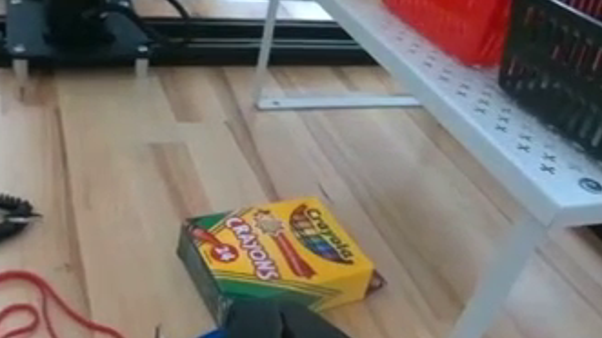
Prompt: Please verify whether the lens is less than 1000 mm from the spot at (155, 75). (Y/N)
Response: Y

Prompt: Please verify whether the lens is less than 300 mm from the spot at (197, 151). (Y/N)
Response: N

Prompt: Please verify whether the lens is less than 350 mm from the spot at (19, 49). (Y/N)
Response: N

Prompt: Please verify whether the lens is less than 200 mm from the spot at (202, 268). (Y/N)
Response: N

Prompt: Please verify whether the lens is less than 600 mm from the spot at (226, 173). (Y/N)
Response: Y

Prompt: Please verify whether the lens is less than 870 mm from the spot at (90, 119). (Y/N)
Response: Y

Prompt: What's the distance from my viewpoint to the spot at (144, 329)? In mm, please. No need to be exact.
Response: 310 mm

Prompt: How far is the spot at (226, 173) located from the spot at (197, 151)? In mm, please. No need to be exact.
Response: 34 mm

